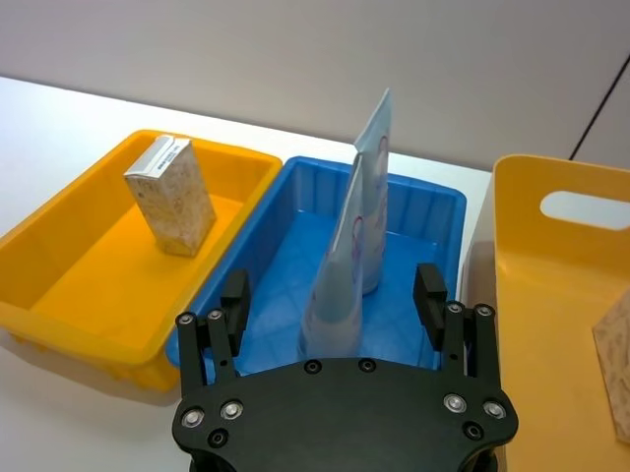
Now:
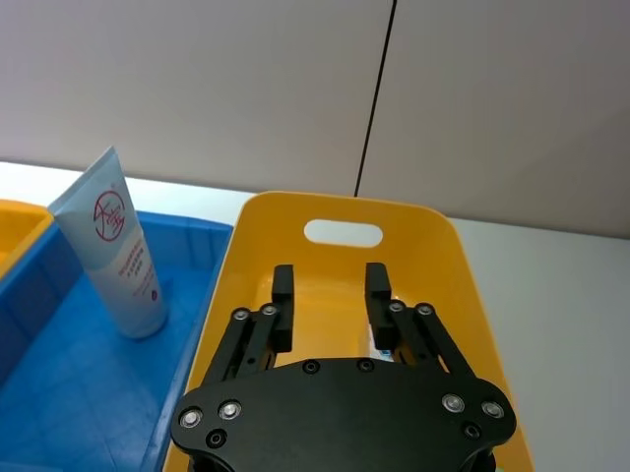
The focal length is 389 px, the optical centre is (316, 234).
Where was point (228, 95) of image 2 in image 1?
[447, 52]
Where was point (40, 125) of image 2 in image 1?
[246, 81]
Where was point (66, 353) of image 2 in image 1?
[290, 300]
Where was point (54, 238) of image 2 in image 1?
[284, 183]
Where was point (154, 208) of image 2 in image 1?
hidden
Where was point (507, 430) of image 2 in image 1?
on the gripper
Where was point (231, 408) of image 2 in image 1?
on the gripper
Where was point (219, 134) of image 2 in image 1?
[423, 95]
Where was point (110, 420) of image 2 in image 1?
hidden
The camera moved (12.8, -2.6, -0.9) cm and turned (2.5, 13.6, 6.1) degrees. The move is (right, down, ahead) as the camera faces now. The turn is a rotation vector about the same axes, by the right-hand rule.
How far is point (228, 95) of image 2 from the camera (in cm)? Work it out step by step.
Same point in image 1: (447, 52)
Lens distortion: small
With the camera's turn undone = (447, 52) rotated by (-2.5, -13.6, -6.1) degrees = (331, 72)
Parallax in x = 331 - 228 = 103 px
Pixels from centre = 331 - 316 = 15 px
Depth = (focal length * move right - pixels from centre * move ahead) / parallax = (389 * 12.8 - 15 * (-0.9)) / 103 = (4979.2 - (-13.5)) / 103 = 4992.7 / 103 = 48.5 cm
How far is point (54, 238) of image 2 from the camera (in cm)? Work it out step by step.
Same point in image 1: (284, 183)
Lens distortion: small
With the camera's turn undone = (284, 183) rotated by (-2.5, -13.6, -6.1) degrees = (183, 207)
Parallax in x = 183 - 54 = 129 px
Pixels from centre = 183 - 316 = -133 px
Depth = (focal length * move right - pixels from centre * move ahead) / parallax = (389 * 12.8 - (-133) * (-0.9)) / 129 = (4979.2 - 119.7) / 129 = 4859.5 / 129 = 37.7 cm
